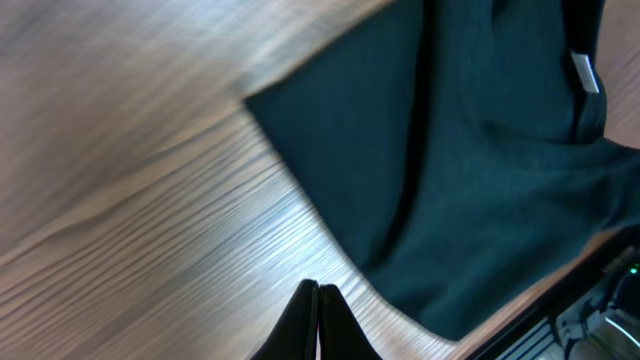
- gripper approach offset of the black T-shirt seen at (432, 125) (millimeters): 151
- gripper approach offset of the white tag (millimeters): 190
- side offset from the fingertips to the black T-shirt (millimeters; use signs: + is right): +79
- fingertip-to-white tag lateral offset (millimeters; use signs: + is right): +198
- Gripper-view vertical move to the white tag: up
